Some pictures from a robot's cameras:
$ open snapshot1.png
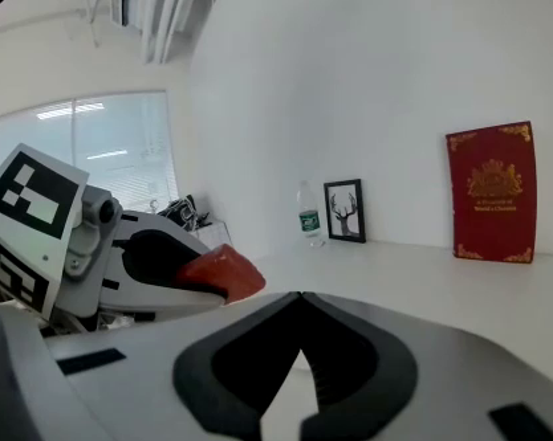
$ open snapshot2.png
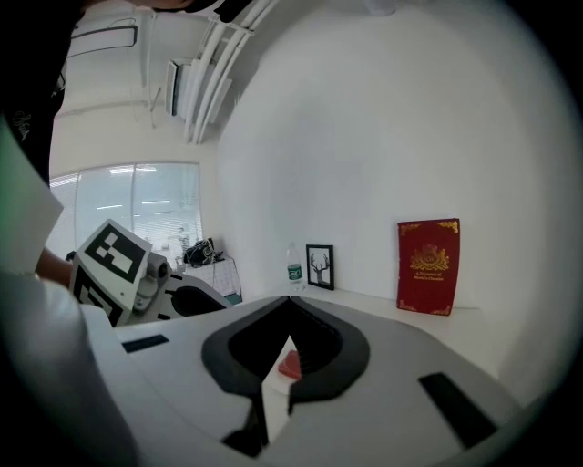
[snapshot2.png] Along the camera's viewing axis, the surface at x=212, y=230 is 202.2 centimeters out.
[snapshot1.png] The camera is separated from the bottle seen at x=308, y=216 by 63.3 centimeters.
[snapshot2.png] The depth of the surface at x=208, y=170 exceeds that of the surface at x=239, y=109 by 79.6 centimeters.
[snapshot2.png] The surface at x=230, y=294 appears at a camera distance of 158.9 centimeters.
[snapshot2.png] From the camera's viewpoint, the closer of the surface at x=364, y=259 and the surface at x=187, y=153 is the surface at x=364, y=259.
